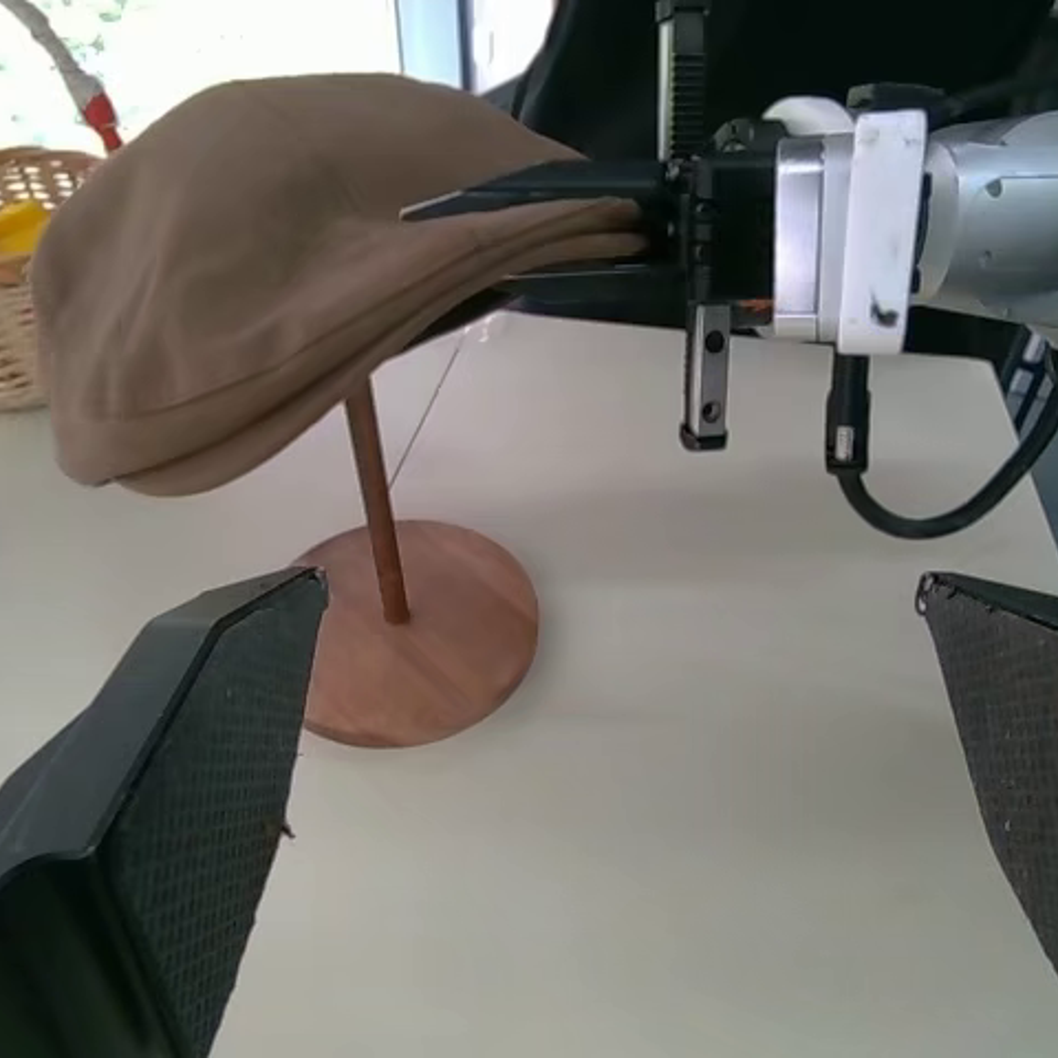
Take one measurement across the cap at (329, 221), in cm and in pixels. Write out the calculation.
Physical span ≈ 17.4 cm
Edges: (44, 384), (510, 119)
Span in pixels = √((510 - 44)² + (384 - 119)²) = 536 px
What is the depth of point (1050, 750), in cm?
7.9
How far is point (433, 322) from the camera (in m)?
0.254
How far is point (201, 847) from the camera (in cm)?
7.0
